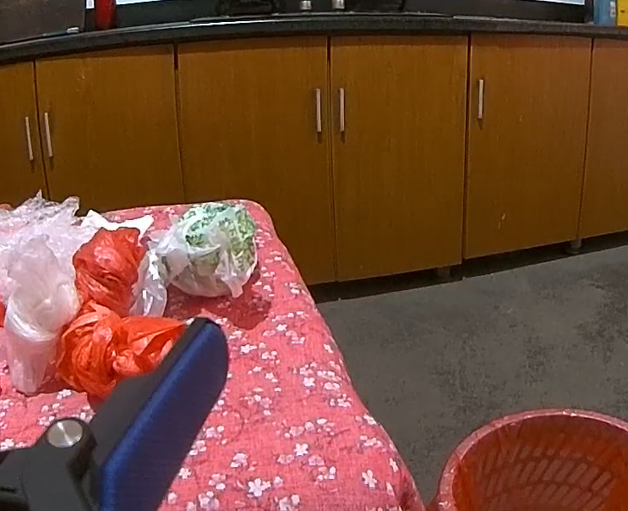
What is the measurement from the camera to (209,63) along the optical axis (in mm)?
1171

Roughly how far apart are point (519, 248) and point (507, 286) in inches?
5.44

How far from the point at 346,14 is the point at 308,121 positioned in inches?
11.06

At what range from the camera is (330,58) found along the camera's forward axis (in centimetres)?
120.7

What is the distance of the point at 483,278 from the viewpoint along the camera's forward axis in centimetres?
152.7

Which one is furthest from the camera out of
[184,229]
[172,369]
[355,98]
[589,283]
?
[589,283]

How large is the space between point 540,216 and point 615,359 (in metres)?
0.564

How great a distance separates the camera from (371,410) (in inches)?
41.76

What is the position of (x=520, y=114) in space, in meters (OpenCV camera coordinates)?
(0.571, -0.392, 1.332)

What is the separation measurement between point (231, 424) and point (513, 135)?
1276mm

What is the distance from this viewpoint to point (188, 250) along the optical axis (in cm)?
44.4

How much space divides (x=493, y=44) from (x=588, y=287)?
0.769m

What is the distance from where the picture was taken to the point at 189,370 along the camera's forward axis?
11.0 cm

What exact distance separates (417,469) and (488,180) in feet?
2.807

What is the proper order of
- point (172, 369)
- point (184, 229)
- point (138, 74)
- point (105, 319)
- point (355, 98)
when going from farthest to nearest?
point (355, 98), point (138, 74), point (184, 229), point (105, 319), point (172, 369)

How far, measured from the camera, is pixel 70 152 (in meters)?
1.195

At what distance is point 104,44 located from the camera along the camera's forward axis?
111.0cm

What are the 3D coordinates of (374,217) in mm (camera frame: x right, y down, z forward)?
(164, -104, 1393)

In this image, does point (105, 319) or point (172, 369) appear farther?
point (105, 319)

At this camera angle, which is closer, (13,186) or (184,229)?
(184,229)

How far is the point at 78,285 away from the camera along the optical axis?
1.368 ft

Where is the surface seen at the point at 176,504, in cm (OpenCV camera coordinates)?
(-8.7, 14.3, 27.0)

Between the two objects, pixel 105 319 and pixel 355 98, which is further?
pixel 355 98
